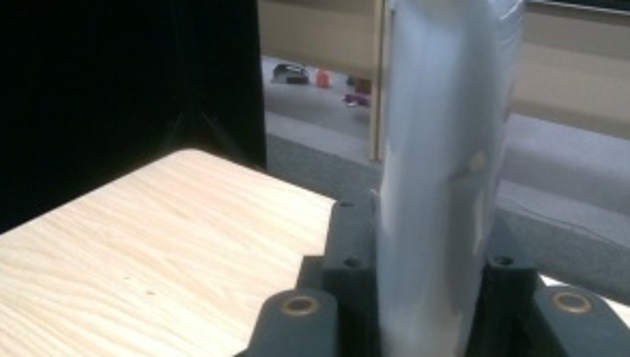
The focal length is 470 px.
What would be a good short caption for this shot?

Gripper with a pale cylinder by a wooden table

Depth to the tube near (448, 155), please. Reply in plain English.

Its depth is about 0.06m.

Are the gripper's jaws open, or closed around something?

Closed around a pale cylindrical object

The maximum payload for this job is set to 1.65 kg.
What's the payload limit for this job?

1.65 kg

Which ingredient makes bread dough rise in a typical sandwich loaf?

Yeast

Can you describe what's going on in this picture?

A dark gripper is in the foreground with a tall, pale, translucent cylindrical object between its jaws. A light wood-grain tabletop is on the left, with a black area behind it. Farther back, a few small items sit on a grey surface.

